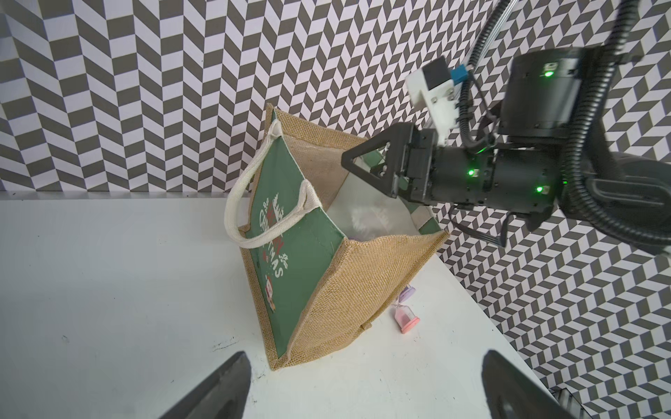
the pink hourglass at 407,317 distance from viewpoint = 45.2 cm
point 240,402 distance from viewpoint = 8.5 cm
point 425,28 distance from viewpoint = 52.9 cm
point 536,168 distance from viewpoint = 19.9 cm
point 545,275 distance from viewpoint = 57.4 cm
